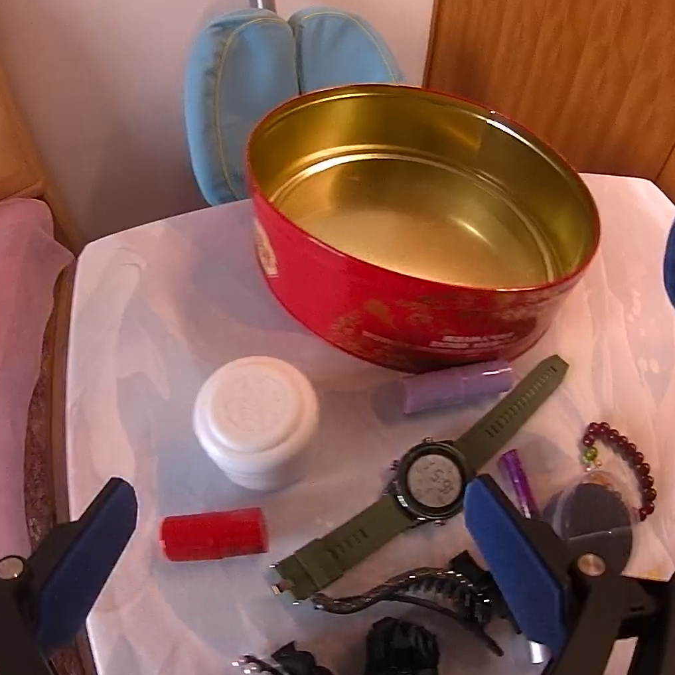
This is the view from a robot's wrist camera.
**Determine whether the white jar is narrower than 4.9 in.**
Yes

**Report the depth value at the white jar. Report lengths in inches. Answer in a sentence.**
Seen from the camera, the white jar lies at a depth of 7.1 in.

